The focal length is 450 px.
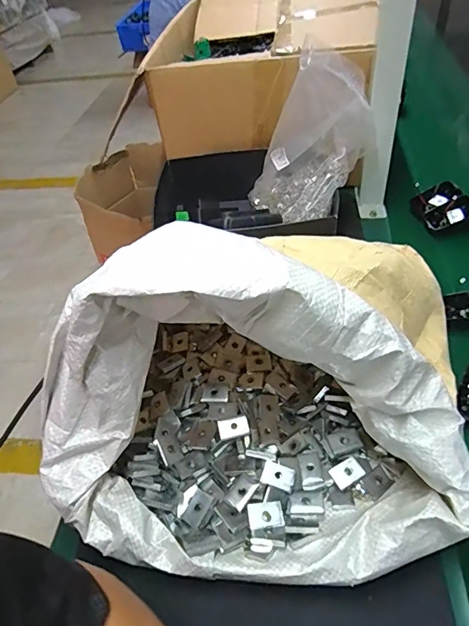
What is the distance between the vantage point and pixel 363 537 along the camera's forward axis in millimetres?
338

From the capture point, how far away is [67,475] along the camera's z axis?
1.184 feet

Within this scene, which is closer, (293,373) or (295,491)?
(295,491)

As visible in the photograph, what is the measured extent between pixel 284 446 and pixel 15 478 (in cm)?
114.7

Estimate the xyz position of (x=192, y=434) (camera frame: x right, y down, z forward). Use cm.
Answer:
(-4.0, 11.6, 42.5)

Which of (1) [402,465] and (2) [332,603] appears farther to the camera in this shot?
(1) [402,465]

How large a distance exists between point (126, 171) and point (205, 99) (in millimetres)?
861

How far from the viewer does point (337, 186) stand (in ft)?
1.990

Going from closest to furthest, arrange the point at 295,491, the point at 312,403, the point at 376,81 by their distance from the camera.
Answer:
the point at 295,491 → the point at 312,403 → the point at 376,81

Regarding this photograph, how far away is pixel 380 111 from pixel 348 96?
2.18 inches

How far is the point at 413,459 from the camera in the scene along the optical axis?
33.5 centimetres

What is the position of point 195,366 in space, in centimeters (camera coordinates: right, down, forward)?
(-4.2, 5.8, 47.7)

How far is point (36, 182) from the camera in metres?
2.634

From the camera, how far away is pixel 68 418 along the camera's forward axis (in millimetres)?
363

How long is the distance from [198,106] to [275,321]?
485 mm

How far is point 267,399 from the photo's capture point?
17.55 inches

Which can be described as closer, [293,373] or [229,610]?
[229,610]

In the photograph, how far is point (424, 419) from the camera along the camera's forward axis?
333mm

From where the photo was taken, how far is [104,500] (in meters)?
0.366

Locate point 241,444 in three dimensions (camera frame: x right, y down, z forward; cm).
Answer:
(0.6, 12.3, 41.8)

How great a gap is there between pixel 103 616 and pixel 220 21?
1.095 m

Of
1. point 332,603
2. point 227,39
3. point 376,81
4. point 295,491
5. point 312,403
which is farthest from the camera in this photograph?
point 227,39

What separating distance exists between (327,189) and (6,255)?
180.1 cm
